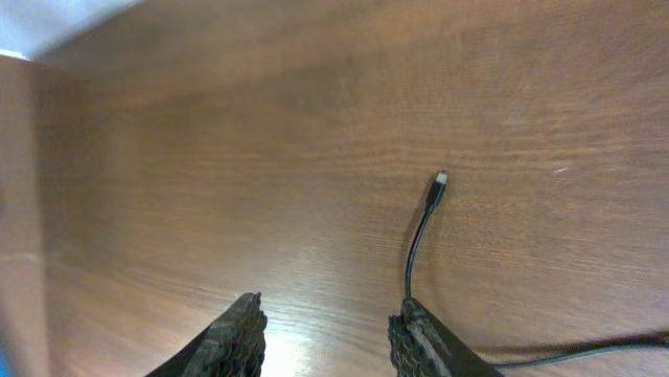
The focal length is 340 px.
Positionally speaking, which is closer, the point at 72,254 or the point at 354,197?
the point at 354,197

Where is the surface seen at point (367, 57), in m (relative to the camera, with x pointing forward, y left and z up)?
(0.298, -0.032, 0.114)

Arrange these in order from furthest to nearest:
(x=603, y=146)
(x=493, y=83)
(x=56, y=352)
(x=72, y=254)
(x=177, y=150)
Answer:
(x=56, y=352) → (x=72, y=254) → (x=177, y=150) → (x=493, y=83) → (x=603, y=146)

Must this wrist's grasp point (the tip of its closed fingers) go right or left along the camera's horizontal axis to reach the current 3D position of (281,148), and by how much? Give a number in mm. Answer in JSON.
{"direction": "left", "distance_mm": 52}

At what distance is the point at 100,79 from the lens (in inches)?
22.44

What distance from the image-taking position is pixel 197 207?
43.7 centimetres

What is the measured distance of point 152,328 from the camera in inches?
20.05

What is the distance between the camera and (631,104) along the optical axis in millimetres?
203

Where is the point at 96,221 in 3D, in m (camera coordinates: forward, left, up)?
(0.597, 0.417, -0.061)

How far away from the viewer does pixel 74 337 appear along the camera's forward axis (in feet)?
2.19

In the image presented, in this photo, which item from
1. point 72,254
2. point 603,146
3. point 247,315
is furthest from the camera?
point 72,254

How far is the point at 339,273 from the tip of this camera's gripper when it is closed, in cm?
23.1

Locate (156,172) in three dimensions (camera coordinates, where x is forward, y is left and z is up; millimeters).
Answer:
(488, 253, 22)

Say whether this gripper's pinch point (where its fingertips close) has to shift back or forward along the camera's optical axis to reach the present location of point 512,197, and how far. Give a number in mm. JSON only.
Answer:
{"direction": "forward", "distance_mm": 145}

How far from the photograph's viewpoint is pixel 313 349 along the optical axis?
1.121 feet

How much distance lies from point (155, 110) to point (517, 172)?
46.8cm

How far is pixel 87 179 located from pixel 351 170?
0.55m

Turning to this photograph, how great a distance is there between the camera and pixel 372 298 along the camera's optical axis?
0.994 feet

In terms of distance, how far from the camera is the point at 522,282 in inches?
9.36

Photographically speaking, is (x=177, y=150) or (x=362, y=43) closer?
(x=362, y=43)

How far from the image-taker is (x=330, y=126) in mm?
321

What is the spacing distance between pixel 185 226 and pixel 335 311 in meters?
0.24

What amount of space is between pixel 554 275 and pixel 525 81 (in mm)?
134

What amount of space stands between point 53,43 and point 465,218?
81.6 cm

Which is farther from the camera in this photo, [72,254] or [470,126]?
[72,254]

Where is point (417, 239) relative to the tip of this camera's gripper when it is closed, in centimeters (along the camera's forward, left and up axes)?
(18.1, -7.0, -0.7)

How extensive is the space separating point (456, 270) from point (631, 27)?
0.624 feet
